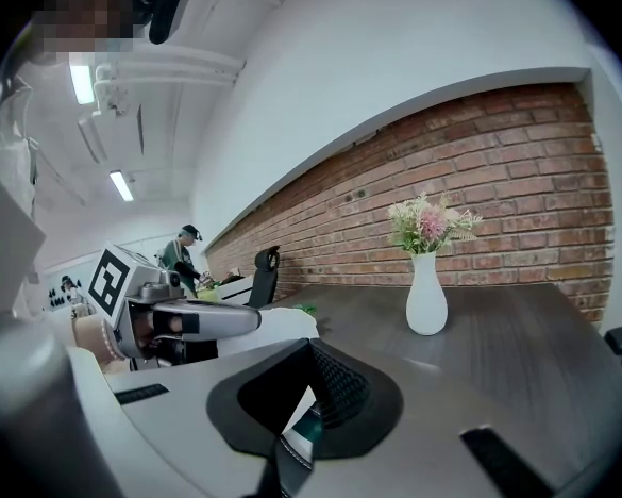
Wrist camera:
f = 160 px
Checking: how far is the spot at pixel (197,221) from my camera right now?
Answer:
about 3.175m
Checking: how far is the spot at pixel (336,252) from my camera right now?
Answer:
about 0.872m
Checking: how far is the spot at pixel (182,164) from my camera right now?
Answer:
about 2.476m
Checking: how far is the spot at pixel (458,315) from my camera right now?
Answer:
about 0.323m
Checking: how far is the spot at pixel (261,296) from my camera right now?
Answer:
about 0.976m
